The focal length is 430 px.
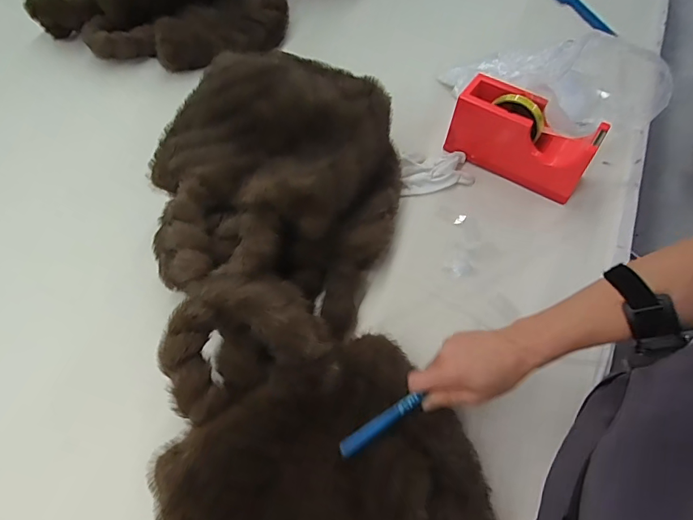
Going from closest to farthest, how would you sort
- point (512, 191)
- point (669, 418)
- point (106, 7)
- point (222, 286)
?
point (669, 418)
point (222, 286)
point (512, 191)
point (106, 7)

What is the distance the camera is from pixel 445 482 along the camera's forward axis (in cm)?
38.9

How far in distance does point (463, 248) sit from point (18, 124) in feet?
2.71

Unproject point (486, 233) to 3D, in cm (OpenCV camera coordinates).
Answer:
(19.7, -3.7, 60.5)

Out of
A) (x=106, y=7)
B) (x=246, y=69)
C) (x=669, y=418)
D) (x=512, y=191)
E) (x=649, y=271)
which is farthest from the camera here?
(x=106, y=7)

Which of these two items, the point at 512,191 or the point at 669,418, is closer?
the point at 669,418

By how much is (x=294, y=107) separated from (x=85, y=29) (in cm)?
51.9

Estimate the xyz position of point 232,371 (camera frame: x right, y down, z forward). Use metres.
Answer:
(-0.118, 0.115, 0.445)

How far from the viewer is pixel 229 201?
0.55 m

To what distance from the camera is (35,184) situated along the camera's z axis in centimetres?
76.4

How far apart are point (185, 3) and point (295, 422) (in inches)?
30.12

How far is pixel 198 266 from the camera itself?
491 millimetres

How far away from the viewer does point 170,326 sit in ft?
1.46

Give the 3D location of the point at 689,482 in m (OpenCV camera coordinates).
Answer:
(0.159, 0.103, 0.199)

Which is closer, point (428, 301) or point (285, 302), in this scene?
point (285, 302)

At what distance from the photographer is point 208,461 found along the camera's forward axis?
40.5 cm

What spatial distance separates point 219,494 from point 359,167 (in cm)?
38.0

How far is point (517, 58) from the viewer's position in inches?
29.01

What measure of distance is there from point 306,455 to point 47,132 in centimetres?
76.5

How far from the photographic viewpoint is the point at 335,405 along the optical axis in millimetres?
430

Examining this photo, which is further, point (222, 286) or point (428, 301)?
point (428, 301)

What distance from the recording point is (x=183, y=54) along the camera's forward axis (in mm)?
755

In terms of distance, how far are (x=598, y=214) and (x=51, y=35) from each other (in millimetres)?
1028
